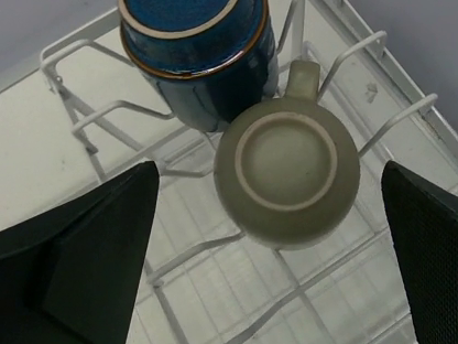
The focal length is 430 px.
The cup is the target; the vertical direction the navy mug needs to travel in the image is down.
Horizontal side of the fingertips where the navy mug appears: left
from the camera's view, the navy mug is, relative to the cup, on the left.
